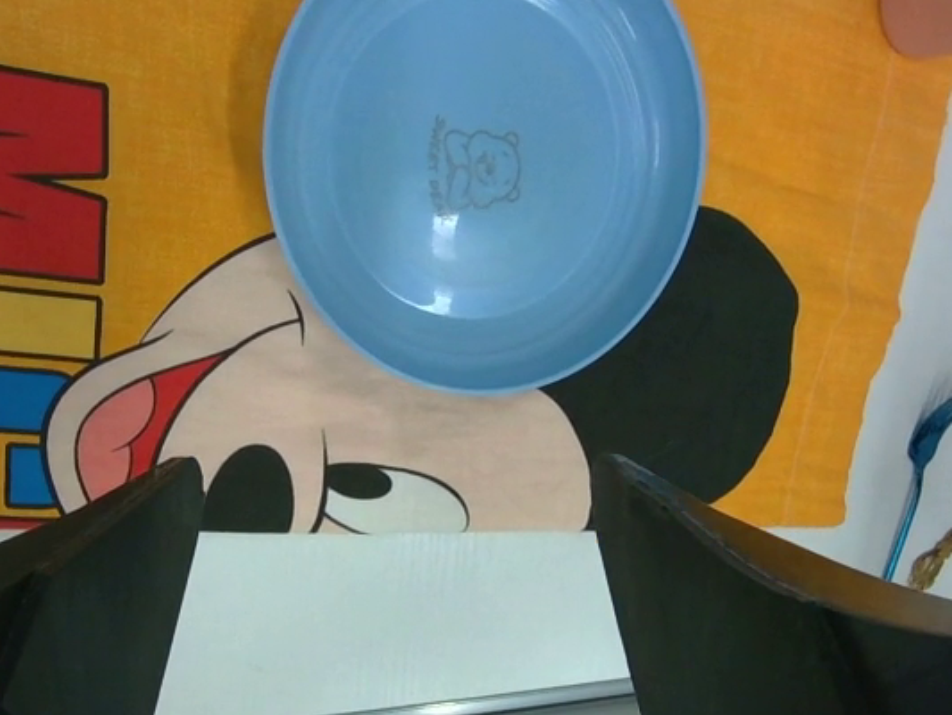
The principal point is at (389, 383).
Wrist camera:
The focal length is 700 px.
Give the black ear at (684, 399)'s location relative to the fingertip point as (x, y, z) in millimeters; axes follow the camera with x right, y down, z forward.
157, -11, 223
